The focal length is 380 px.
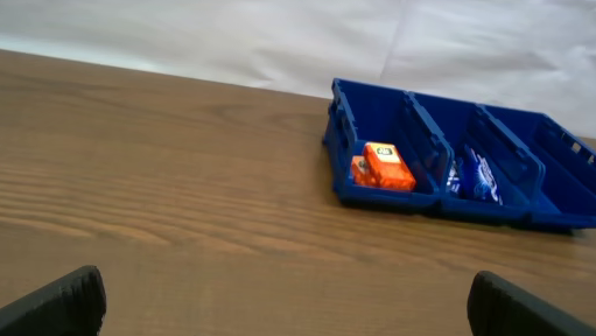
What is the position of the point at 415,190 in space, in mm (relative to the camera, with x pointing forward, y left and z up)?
(412, -125, -24)

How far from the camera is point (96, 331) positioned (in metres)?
0.10

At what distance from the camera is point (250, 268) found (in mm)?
309

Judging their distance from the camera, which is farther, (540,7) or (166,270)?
(540,7)

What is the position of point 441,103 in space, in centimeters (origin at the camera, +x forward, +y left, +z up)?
(49.4, -18.4, 8.4)

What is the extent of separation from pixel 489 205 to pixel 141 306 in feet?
1.11

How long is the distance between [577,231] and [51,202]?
0.55 metres

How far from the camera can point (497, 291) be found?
8.5cm

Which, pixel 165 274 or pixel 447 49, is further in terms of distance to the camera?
pixel 447 49

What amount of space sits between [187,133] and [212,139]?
0.105 ft

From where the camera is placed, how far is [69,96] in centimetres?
47.0

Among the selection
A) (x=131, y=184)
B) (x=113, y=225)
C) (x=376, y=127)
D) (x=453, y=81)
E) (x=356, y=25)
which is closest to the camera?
(x=113, y=225)

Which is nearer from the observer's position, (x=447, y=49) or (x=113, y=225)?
(x=113, y=225)

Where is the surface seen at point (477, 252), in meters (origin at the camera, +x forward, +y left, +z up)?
(0.383, -0.176, -0.083)

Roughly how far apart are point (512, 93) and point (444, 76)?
12.5 cm

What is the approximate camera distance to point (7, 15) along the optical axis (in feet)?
1.69

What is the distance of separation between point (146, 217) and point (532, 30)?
59.9cm

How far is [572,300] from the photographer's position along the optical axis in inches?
14.05

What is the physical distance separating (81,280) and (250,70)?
1.724ft

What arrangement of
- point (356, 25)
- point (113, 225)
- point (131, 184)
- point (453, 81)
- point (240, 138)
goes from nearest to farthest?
1. point (113, 225)
2. point (131, 184)
3. point (240, 138)
4. point (356, 25)
5. point (453, 81)

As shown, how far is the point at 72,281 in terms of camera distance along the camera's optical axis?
8.6cm

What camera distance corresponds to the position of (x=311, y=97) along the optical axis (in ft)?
2.02

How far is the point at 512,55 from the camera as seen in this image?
1.952ft
